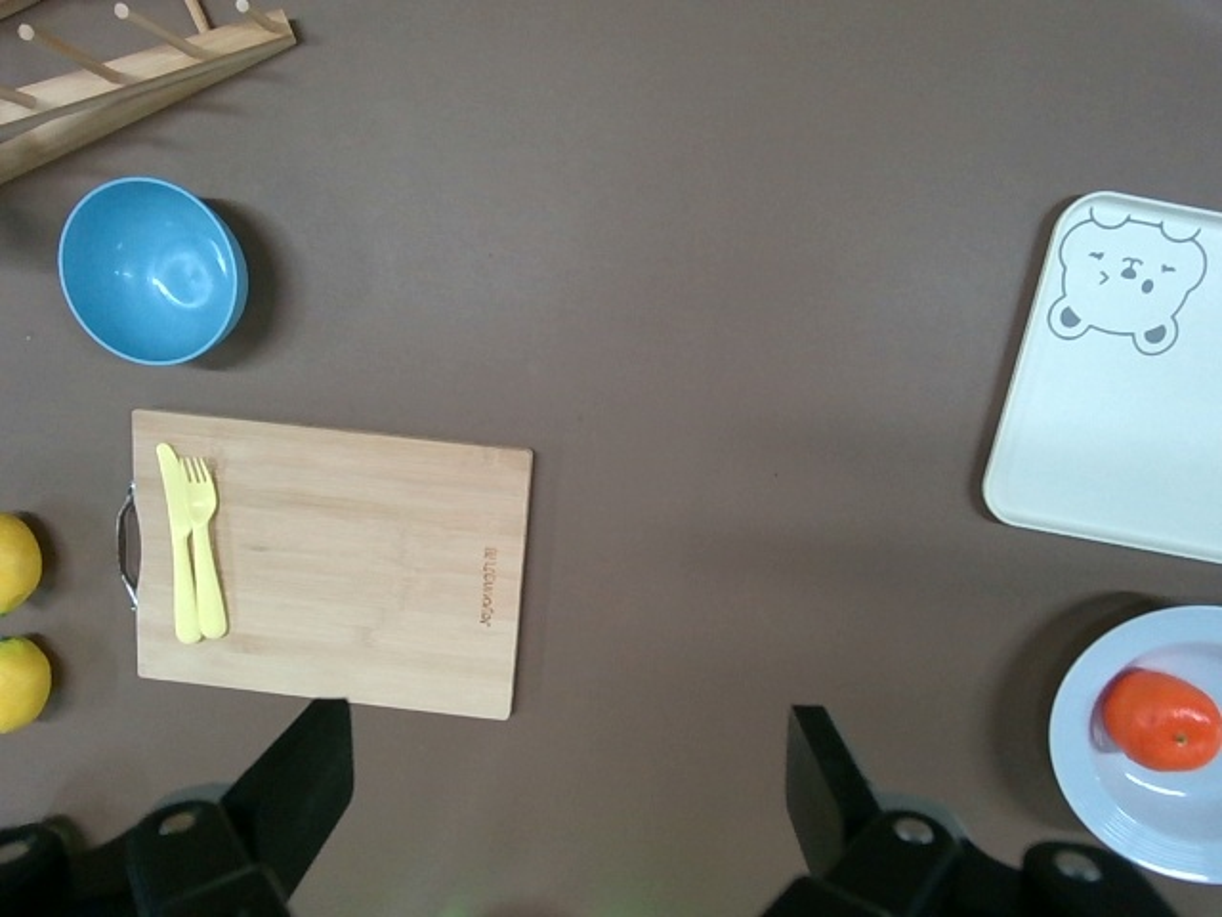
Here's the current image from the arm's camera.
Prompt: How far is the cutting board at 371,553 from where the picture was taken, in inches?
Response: Around 24.3 in.

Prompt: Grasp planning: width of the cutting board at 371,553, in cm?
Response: 32.5 cm wide.

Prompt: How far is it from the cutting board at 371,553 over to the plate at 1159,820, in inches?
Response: 28.7 in or so.

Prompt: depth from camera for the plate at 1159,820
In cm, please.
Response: Estimated at 65.1 cm.

